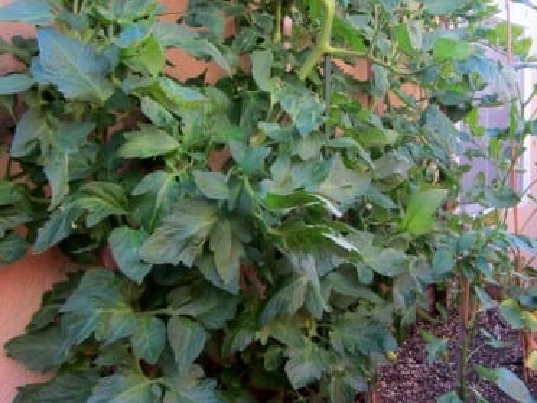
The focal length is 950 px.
the vine leaf at (72, 67) observed depth (feet) ... 4.5
estimated depth of the thick green stem at (461, 386) (feet) ... 6.0
camera range to the surface at (223, 249) (feet) ... 4.5
the surface at (178, 380) camera range (feet) ... 4.7
farther of the surface at (45, 332) and the surface at (231, 194) ... surface at (45, 332)
range the vine leaf at (72, 67) to the thick green stem at (461, 386) (feet) ... 3.2
3D distance between the surface at (223, 249) and the surface at (231, 194) (feet) ... 0.3
